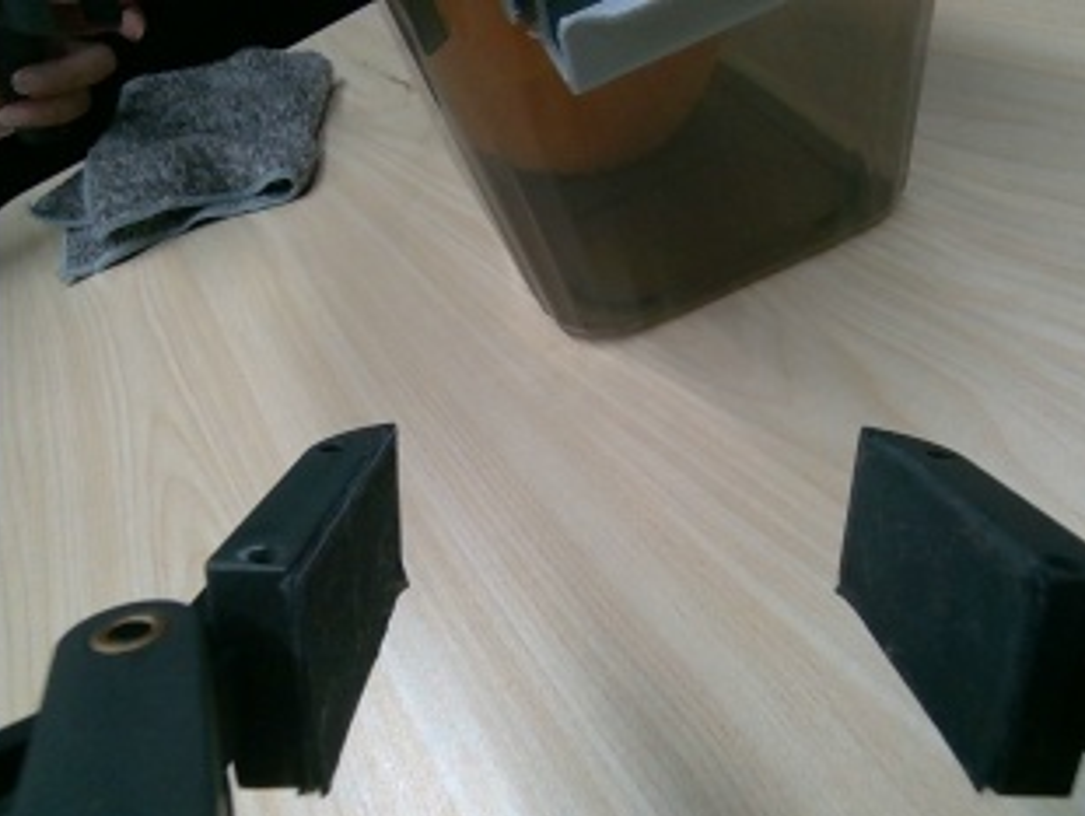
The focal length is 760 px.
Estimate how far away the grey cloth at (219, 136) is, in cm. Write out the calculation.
Real size: about 17.3 cm
Endpoints: (31, 207), (326, 97)
Apparent size = sqrt((326 - 31)^2 + (207 - 97)^2) = 315 px
Distance = focal length * real size / apparent size = 760 * 17.3 / 315 = 41.7 cm
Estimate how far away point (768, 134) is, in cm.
20.5
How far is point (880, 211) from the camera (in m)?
0.24
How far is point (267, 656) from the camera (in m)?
0.07
